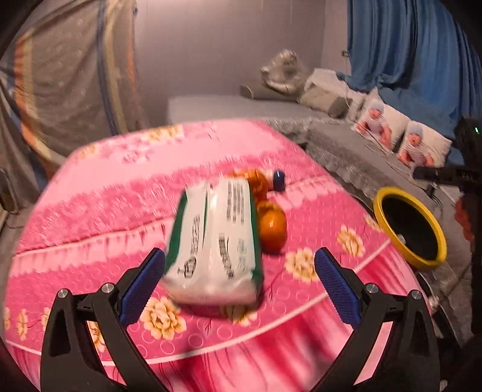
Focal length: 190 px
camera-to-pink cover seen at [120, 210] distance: 258 millimeters
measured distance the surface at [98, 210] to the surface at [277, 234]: 296 millimeters
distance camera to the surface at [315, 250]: 222 millimeters
